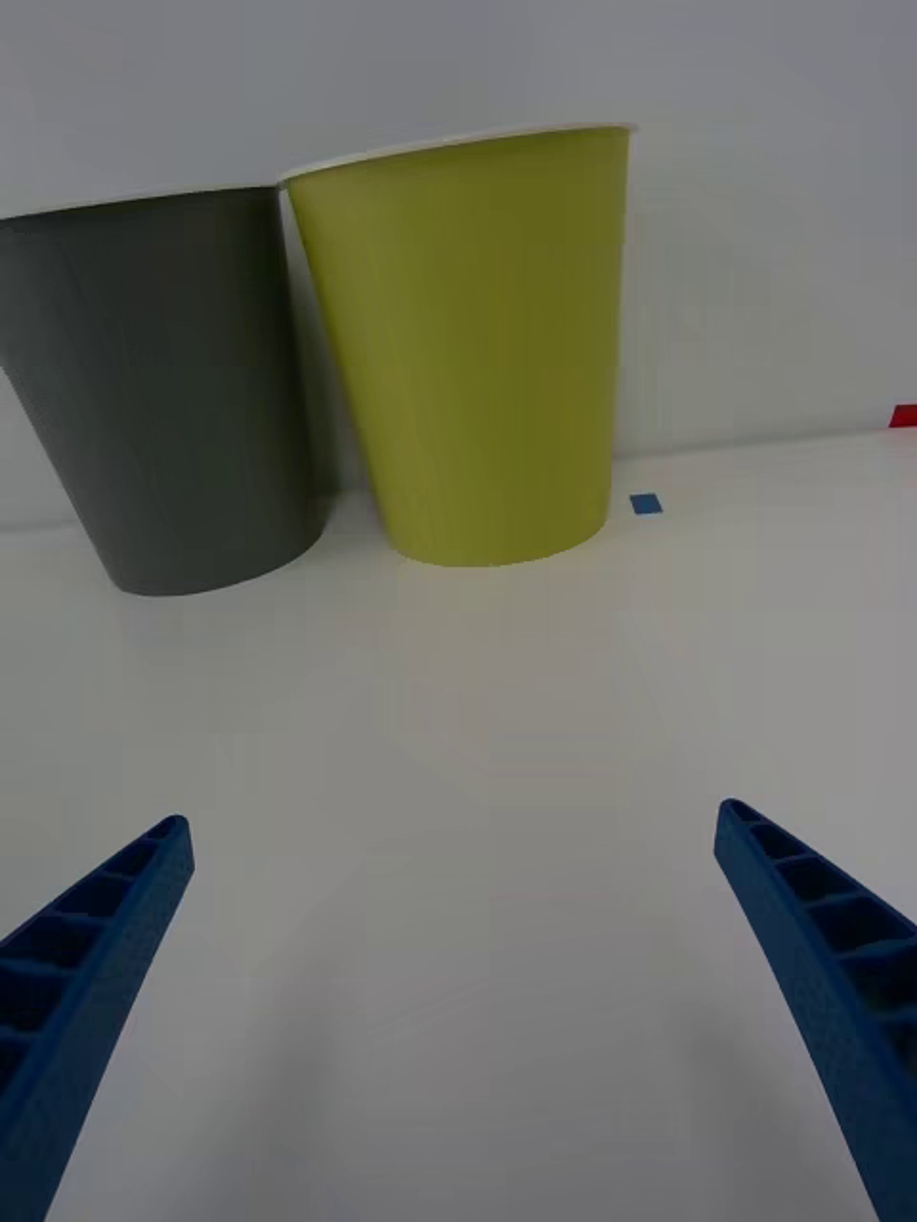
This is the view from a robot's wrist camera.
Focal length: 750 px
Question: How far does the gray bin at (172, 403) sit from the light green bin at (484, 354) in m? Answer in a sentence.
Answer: The Euclidean distance from the light green bin at (484, 354) to the gray bin at (172, 403) measures 0.180 metres.

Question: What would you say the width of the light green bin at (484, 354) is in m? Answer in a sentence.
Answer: The span of the light green bin at (484, 354) from edge to edge is 0.165 metres.

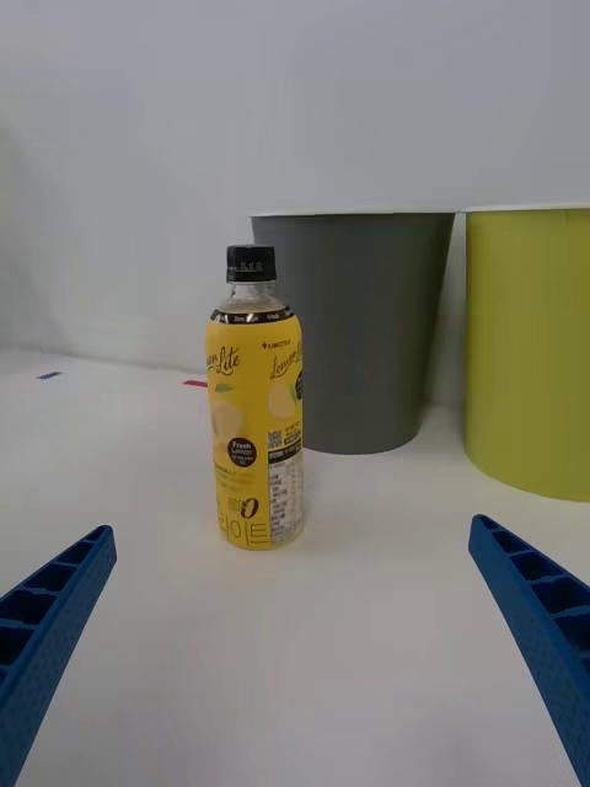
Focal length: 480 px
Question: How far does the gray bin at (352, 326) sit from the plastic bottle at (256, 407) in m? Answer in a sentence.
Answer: The Euclidean distance from the plastic bottle to the gray bin at (352, 326) measures 0.159 metres.

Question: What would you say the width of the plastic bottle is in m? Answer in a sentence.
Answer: The span of the plastic bottle from edge to edge is 0.060 metres.

